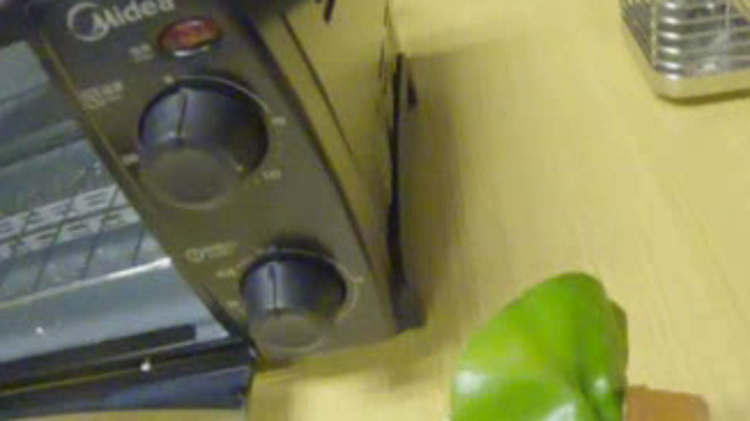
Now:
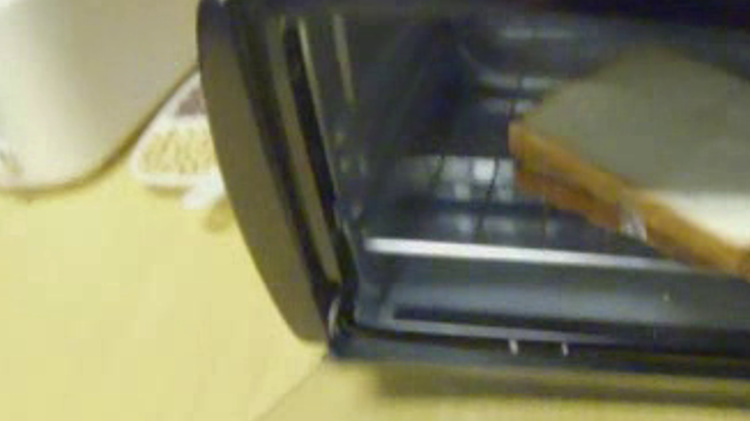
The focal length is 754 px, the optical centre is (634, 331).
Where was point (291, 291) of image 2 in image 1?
out of view
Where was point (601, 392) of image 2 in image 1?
[21, 419]
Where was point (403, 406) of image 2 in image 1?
out of view
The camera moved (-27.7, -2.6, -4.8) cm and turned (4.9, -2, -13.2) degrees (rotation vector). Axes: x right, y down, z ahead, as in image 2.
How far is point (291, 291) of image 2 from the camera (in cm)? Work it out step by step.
Match in image 1: out of view, so can't triangulate
Estimated depth ~ 26.5 cm
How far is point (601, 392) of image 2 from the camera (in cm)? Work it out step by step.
Match in image 1: (21, 419)
Lens distortion: too large to triangulate
Estimated depth ~ 32.8 cm
